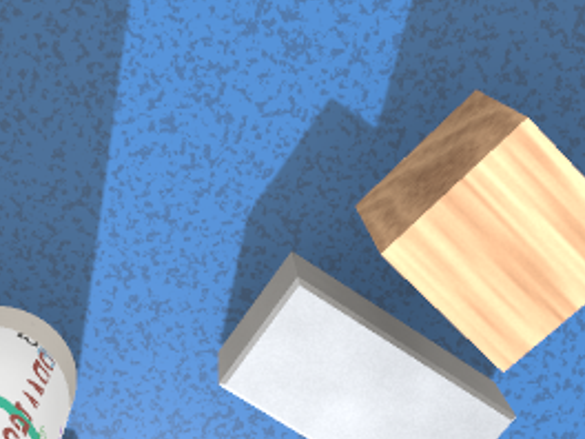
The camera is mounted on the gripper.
<question>how far is the block located at 362,384 from the cube located at 497,229 in real life
Measure in inches. Digits only.</question>
<answer>2.3</answer>
<question>Need depth of the cube located at 497,229 from the camera. Measure in inches. Digits only.</question>
<answer>8.7</answer>
<question>Give me the range from the camera to the spot at 566,69. Measure in inches. Digits only.</question>
<answer>10.1</answer>
